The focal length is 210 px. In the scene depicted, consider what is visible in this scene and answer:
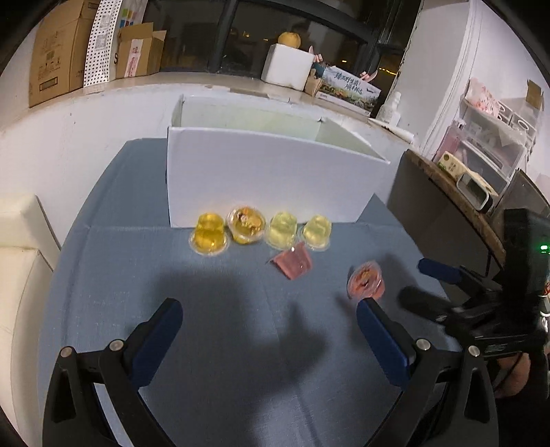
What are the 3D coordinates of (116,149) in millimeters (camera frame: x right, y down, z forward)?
(-371, -213, 370)

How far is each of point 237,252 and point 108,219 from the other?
174 millimetres

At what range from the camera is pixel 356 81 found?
638 millimetres

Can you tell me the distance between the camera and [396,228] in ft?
1.217

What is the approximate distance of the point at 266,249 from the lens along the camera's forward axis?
0.246m

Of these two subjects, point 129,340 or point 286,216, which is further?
point 286,216

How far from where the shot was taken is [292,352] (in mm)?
168

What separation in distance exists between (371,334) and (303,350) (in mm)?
104

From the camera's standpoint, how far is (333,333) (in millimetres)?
190

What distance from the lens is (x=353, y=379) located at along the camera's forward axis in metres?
0.157

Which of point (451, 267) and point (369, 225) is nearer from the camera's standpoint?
point (451, 267)

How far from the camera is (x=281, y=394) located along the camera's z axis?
138mm

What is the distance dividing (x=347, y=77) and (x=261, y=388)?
95.3 cm

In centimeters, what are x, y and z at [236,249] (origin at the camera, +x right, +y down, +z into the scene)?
(-3.9, 1.2, 23.4)

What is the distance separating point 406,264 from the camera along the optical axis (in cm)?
30.0

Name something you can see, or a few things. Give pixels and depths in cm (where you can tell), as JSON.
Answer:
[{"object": "cream cushion", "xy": [17, 261]}, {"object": "dark side table", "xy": [443, 206], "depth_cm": 83.7}, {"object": "white box", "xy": [268, 179], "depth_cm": 21.9}]

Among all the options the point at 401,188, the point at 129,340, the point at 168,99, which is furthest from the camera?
the point at 401,188

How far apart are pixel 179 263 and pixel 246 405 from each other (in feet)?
0.487
